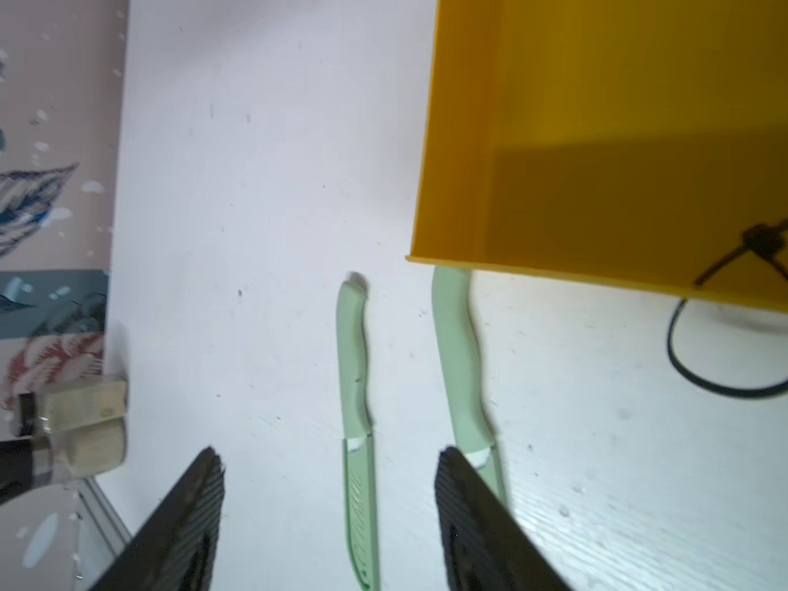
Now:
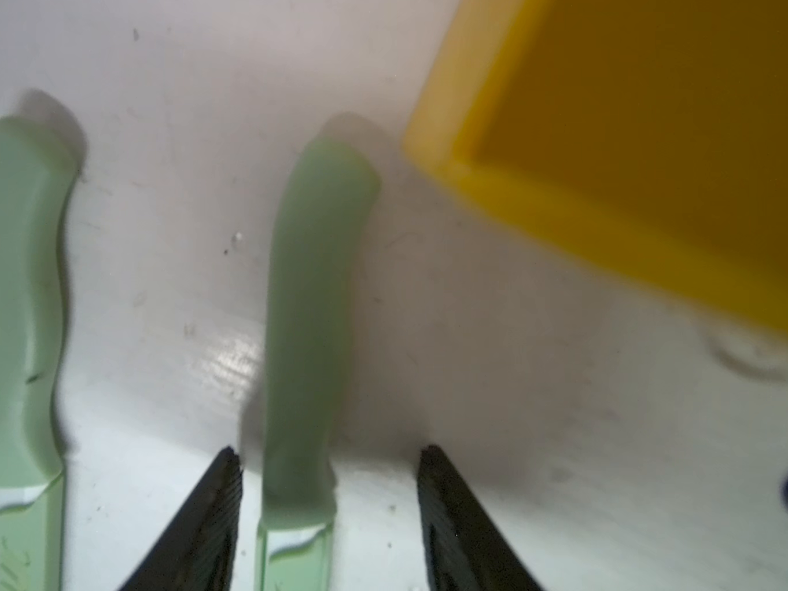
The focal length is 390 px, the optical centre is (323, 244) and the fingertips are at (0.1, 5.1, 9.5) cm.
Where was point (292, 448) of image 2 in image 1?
[461, 403]
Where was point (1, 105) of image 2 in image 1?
[342, 278]
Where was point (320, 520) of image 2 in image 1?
[486, 445]
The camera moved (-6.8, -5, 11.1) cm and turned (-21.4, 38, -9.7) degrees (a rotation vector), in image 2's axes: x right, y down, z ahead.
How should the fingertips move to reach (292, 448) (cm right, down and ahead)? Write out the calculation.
Same point in image 1: (461, 403)
Lens distortion: small
With the camera's turn undone = (461, 403) rotated by (21.4, -38, 9.7) degrees = (175, 243)
Parallax in y = 243 - 448 = -205 px
Pixels from centre = 243 - 244 = -1 px
Depth = (focal length * move down - pixels from centre * move ahead) / parallax = (390 * (-5) - (-1) * 11.1) / (-205) = (-1950 - (-11.1)) / (-205) = -1938.9 / (-205) = 9.5 cm
Right of the camera ≈ -0.8 cm
Down from the camera ≈ 4.6 cm
From the fingertips = (right, down, depth) - fingertips = (-0.8, 4.6, 9.5) - (0.1, 5.1, 9.5) = (-0.9, -0.5, 0.0) cm
Would closing now pinch that exact spot? yes
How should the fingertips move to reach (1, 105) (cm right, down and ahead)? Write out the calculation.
Same point in image 1: (342, 278)
Lens distortion: small
With the camera's turn undone = (342, 278) rotated by (21.4, -38, 9.7) degrees = (46, 90)
Parallax in x = 46 - 1 = 45 px
Pixels from centre = 46 - 323 = -277 px
Depth = (focal length * move right - pixels from centre * move ahead) / parallax = (390 * (-6.8) - (-277) * 11.1) / 45 = (-2652 - (-3074.7)) / 45 = 422.7 / 45 = 9.4 cm
Right of the camera ≈ -7.8 cm
Down from the camera ≈ -3.1 cm
From the fingertips = (right, down, depth) - fingertips = (-7.8, -3.1, 9.4) - (0.1, 5.1, 9.5) = (-7.9, -8.2, -0.1) cm
Would closing now pinch that exact spot? no
